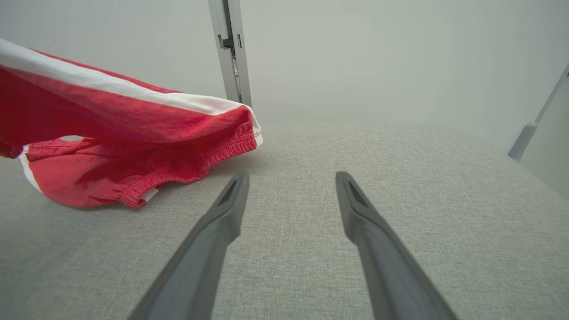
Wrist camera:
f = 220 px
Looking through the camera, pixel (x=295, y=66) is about 64.4 centimetres away.
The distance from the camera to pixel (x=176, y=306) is 5.2 centimetres.
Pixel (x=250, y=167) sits 29.2 centimetres from the camera.
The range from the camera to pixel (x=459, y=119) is 70.4 centimetres.
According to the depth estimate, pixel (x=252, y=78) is 67.1 centimetres from the camera.
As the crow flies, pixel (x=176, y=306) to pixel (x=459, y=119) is 90.4 centimetres.
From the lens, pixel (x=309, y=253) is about 19.3 centimetres away.
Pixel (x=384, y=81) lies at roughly 65.3 centimetres from the camera.
